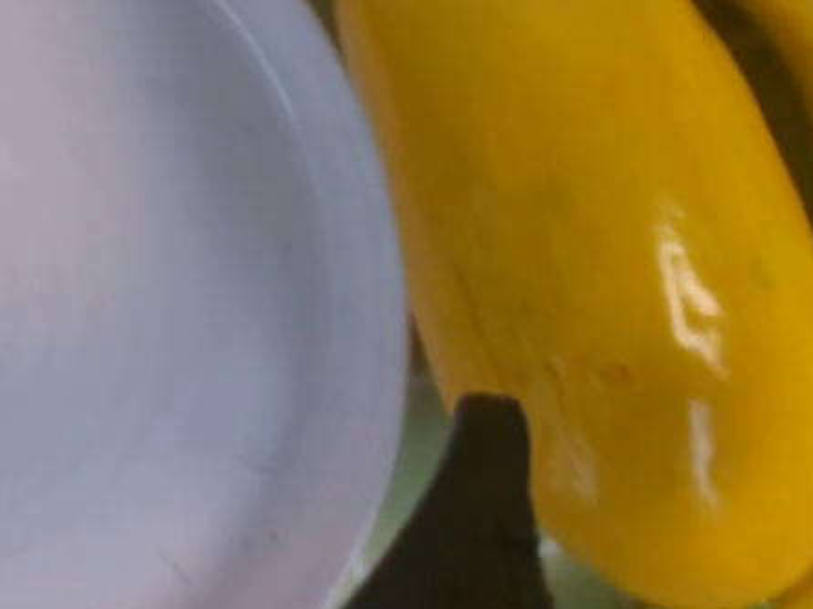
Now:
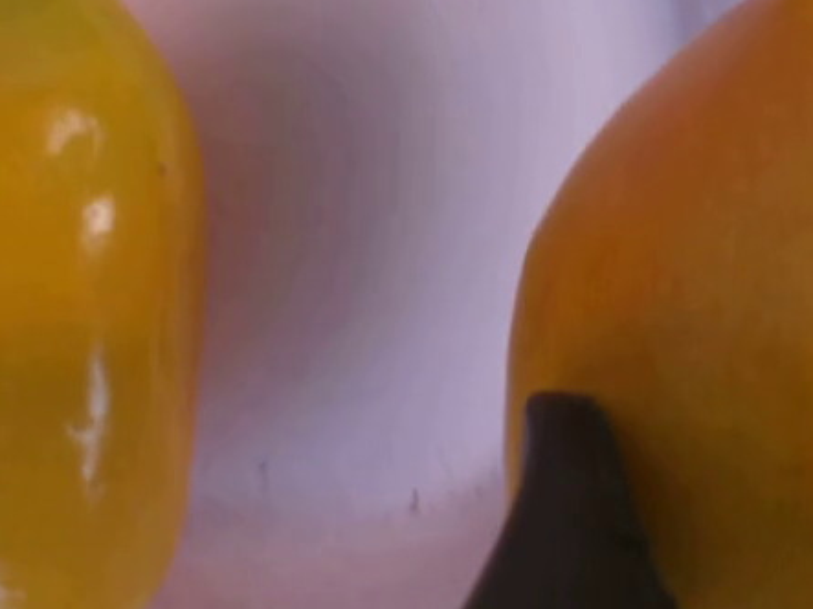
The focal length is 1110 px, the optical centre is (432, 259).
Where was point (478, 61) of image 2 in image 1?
[84, 209]
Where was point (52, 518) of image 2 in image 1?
out of view
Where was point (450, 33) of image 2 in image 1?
[53, 182]
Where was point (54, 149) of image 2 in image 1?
out of view
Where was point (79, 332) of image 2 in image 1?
out of view
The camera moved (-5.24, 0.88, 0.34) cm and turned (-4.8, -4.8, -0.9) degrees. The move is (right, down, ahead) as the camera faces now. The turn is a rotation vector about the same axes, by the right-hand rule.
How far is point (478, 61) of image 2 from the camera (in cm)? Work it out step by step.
In image 1: (84, 209)
Lens distortion: small
Corrected for the turn = (84, 209) rotated by (4.8, 4.8, 0.9) degrees = (183, 113)
Shift in x = 183 - 478 = -295 px
Pixels from centre = 183 - 432 = -249 px
Depth = (focal length * move right - pixels from centre * move ahead) / shift = (1110 * (-5.24) - (-249) * 0.34) / (-295) = (-5816.4 - (-84.66)) / (-295) = -5731.74 / (-295) = 19.4 cm
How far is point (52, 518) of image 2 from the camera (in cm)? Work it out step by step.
In image 1: out of view, so can't triangulate
Depth ~ 16.4 cm
